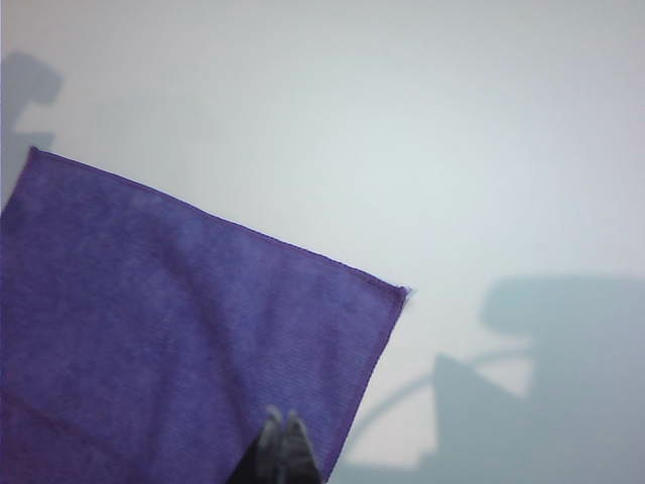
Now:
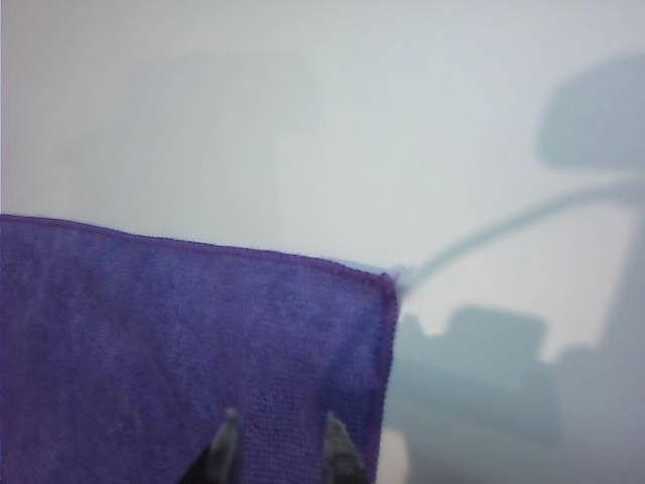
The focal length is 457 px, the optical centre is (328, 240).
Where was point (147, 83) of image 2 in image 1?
[255, 119]
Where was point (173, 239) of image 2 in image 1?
[245, 227]
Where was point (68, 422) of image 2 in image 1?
[91, 340]
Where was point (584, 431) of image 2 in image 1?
[491, 400]
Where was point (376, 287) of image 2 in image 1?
[392, 295]
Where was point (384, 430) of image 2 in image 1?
[370, 384]
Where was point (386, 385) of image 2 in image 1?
[380, 356]
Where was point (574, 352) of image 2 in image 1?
[496, 356]
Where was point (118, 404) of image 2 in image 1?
[154, 333]
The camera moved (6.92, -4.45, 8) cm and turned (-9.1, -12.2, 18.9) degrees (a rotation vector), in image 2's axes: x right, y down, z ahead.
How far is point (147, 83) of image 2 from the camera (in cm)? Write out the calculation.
Same point in image 1: (255, 119)
Lens distortion: small
Corrected for the turn = (255, 119) rotated by (9.1, 12.2, -18.9) degrees = (302, 58)
Shift in x = 302 - 147 = 155 px
Pixels from centre = 302 - 328 = -26 px
Depth = (focal length * move right - pixels from centre * move ahead) / shift = (457 * 6.92 - (-26) * 8) / 155 = (3162.44 - (-208)) / 155 = 3370.44 / 155 = 21.7 cm
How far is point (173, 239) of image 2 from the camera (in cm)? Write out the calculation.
Same point in image 1: (245, 227)
Lens distortion: small
Corrected for the turn = (245, 227) rotated by (9.1, 12.2, -18.9) degrees = (330, 167)
Shift in x = 330 - 173 = 157 px
Pixels from centre = 330 - 328 = 2 px
Depth = (focal length * move right - pixels from centre * move ahead) / shift = (457 * 6.92 - 2 * 8) / 157 = (3162.44 - 16) / 157 = 3146.44 / 157 = 20.0 cm
